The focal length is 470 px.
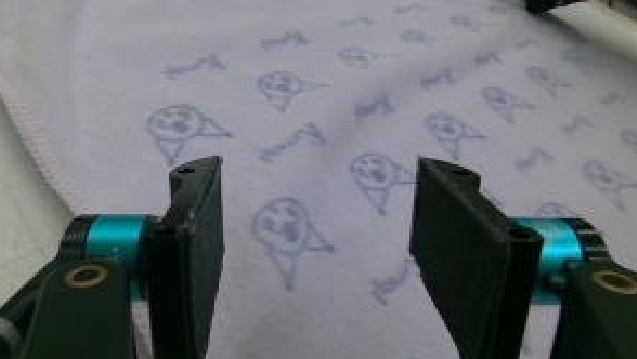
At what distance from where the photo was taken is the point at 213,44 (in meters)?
0.21

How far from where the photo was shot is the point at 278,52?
22.1 centimetres

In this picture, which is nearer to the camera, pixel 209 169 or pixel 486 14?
pixel 209 169

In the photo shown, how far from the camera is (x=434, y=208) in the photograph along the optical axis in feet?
0.32

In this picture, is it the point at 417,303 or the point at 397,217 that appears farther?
the point at 397,217

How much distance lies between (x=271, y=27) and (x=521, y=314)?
7.71 inches

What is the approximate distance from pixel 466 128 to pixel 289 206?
4.27 inches

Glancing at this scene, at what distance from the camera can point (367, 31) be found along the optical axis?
0.26m

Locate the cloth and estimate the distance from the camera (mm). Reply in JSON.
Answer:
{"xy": [356, 52], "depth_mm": 243}

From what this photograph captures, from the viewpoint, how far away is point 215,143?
167 mm

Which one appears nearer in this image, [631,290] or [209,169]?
[631,290]

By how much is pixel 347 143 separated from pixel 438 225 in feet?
0.33

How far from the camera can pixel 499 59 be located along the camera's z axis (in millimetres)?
290

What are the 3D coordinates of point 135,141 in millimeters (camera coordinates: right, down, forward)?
(-63, -13, 155)

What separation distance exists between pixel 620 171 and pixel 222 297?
0.690ft

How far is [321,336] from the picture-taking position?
130mm

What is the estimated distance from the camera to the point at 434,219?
0.10 metres

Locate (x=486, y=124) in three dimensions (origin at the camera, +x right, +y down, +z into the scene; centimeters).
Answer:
(8.0, -2.7, 23.4)
